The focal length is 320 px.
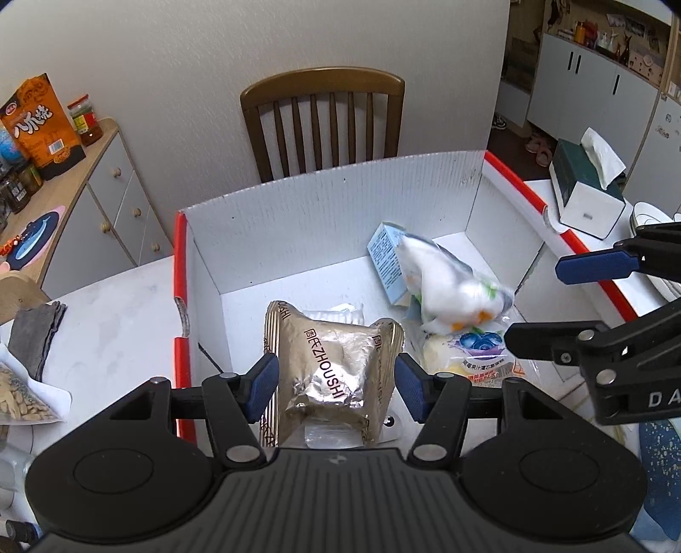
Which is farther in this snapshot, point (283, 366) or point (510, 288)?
point (510, 288)

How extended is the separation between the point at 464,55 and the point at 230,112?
2.555 feet

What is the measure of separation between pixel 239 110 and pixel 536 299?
0.862 metres

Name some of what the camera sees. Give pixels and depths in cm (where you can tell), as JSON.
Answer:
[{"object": "grey cloth", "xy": [33, 335]}, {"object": "light-blue carton", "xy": [385, 255], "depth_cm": 28.1}, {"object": "wooden chair", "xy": [333, 124], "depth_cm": 87.7}, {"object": "white-and-grey bag", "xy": [450, 289], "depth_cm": 18.7}, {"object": "seed bag", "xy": [21, 395]}, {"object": "silver ZHOUSHI bag", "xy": [336, 362], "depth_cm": 17.7}]

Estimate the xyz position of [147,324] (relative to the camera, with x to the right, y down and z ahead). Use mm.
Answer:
(-192, 42, 282)

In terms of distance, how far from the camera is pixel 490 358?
19.6cm

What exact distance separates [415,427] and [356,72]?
85.3 cm

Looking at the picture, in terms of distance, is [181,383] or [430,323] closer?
[181,383]

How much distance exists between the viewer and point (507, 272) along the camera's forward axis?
281mm

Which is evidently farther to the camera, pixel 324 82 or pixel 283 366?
pixel 324 82

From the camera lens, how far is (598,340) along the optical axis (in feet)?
0.281

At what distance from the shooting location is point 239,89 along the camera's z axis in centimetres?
72.8

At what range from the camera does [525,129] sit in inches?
80.73

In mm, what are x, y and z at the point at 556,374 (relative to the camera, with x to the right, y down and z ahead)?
(198, 82, 229)

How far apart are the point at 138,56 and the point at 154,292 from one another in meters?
0.705

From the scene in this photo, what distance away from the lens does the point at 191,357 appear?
15.6cm

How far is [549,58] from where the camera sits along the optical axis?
1455 millimetres

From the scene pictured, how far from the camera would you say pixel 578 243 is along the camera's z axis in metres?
0.185
